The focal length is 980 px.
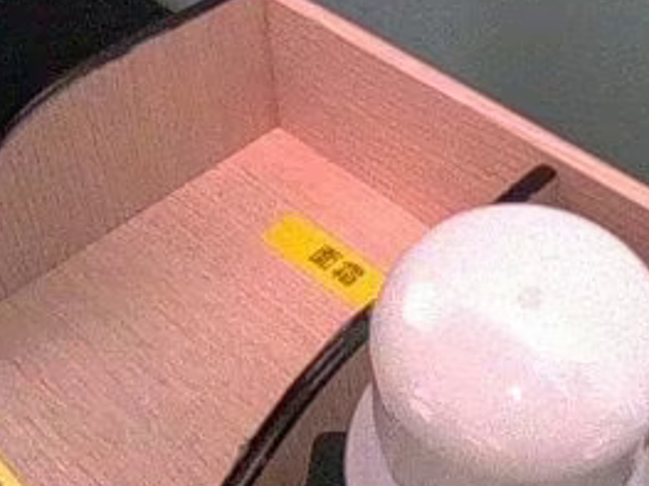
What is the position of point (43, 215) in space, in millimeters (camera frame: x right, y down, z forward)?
(-75, -8, 271)

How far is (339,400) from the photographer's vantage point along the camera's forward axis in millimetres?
206

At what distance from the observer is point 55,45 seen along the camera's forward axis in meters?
0.509

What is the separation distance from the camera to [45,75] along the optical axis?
491 millimetres

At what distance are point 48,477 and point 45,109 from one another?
0.089m

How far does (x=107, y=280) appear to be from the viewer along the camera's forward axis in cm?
28.1

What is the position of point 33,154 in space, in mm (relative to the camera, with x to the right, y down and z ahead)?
(-74, -23, 258)

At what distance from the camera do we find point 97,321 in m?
0.271

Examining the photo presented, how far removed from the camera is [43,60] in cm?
50.1

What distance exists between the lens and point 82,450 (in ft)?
0.803

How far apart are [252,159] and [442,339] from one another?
21.3 centimetres

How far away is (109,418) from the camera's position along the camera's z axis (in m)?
0.250

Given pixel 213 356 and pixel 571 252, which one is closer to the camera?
pixel 571 252

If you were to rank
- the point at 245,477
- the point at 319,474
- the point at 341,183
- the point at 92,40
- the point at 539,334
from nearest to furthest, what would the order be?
1. the point at 539,334
2. the point at 319,474
3. the point at 245,477
4. the point at 341,183
5. the point at 92,40

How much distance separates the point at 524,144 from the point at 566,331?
0.140 meters

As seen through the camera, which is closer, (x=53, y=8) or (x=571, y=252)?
(x=571, y=252)

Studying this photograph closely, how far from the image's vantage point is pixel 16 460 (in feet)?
0.800

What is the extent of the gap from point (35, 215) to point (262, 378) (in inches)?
2.99

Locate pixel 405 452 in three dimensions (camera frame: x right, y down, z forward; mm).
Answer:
(10, 24, 114)

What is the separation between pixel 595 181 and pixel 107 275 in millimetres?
139

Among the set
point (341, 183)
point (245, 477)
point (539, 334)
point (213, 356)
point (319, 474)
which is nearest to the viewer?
point (539, 334)

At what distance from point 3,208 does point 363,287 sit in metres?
0.096

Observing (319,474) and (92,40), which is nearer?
(319,474)
